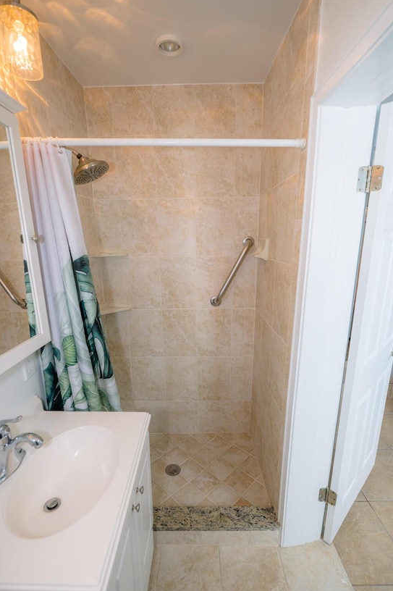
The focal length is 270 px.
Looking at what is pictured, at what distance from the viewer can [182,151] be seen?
70.8 inches

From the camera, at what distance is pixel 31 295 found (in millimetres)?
1066

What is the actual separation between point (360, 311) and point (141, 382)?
158 cm

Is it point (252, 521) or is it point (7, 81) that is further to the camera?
point (252, 521)

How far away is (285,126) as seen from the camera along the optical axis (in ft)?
4.34

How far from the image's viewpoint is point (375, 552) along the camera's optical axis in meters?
1.29

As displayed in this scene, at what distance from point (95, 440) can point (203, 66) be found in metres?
1.96

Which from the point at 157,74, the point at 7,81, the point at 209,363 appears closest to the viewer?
the point at 7,81

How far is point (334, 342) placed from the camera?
1.11 meters

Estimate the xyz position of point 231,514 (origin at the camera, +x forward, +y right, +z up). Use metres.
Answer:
(1.35, 0.18, -1.17)

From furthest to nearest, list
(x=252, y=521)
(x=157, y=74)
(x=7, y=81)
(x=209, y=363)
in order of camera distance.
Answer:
(x=209, y=363), (x=157, y=74), (x=252, y=521), (x=7, y=81)

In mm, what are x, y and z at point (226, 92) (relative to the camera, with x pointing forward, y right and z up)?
(1746, 190, 1257)

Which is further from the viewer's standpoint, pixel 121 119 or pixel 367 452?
pixel 121 119

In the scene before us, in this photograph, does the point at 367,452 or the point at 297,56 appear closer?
the point at 297,56

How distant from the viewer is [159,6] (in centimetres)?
117

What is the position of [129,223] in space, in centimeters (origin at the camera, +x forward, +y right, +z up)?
(186, -45, 48)

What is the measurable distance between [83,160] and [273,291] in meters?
1.12

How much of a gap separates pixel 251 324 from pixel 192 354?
49 cm

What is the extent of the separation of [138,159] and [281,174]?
0.95 metres

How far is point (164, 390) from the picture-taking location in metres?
2.05

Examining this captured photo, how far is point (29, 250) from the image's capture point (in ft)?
3.46

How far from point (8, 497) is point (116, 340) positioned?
128 centimetres

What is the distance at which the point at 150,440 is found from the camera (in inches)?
79.1
